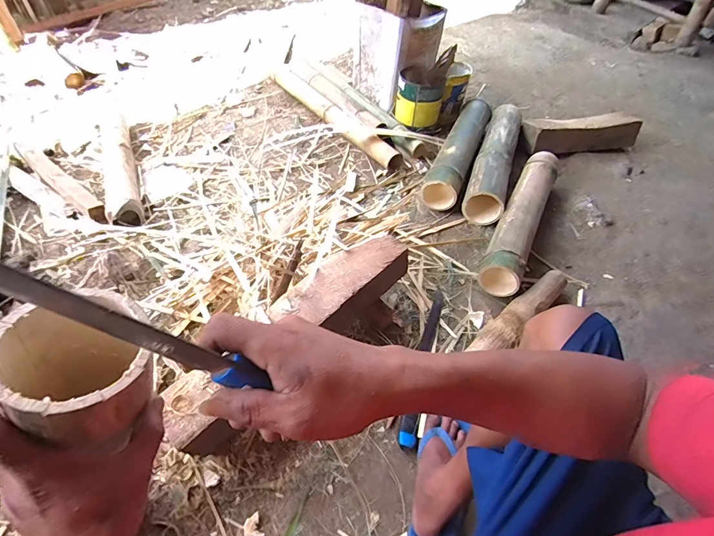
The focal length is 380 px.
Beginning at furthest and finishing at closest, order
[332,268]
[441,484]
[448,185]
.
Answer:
1. [448,185]
2. [332,268]
3. [441,484]

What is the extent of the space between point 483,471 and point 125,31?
272.2 centimetres

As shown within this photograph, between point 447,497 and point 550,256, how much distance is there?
786mm

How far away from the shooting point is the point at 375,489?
735mm

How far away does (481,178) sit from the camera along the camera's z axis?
45.12 inches

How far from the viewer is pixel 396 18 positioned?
1.37 metres

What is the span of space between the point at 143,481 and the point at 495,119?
154.8cm

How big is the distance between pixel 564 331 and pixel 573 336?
12mm

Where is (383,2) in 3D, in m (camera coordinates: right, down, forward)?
(0.105, -1.040, 1.504)

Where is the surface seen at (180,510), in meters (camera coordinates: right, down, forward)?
(-0.323, 0.444, 0.703)

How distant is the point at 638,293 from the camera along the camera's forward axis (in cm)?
106.6

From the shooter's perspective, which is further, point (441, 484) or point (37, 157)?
point (37, 157)

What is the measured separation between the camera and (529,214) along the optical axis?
1.06m

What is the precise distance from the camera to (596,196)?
1308 millimetres

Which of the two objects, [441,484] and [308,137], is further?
[308,137]

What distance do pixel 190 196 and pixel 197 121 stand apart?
531 millimetres

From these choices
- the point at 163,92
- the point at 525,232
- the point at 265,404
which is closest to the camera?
the point at 265,404

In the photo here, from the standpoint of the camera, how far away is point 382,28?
4.698 ft

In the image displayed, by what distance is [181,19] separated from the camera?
228.8 centimetres

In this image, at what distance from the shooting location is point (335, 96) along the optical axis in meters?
1.55

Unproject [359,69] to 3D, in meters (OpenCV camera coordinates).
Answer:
(0.010, -0.846, 1.638)

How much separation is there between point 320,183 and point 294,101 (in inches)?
23.53

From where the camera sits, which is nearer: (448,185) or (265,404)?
(265,404)
